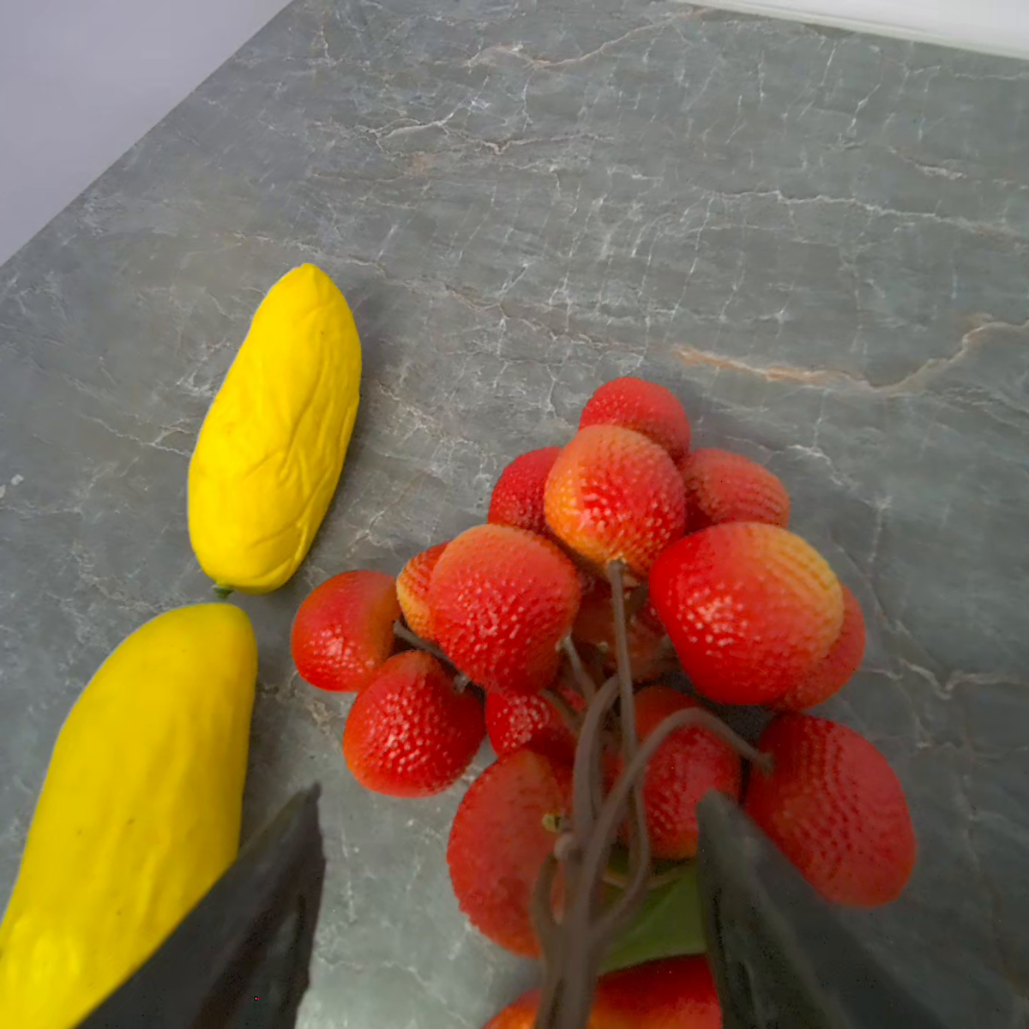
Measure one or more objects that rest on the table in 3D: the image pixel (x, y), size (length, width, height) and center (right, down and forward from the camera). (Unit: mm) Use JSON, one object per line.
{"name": "yellow fruit", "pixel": [273, 442], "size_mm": [117, 36, 49], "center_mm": [-84, -30, 224]}

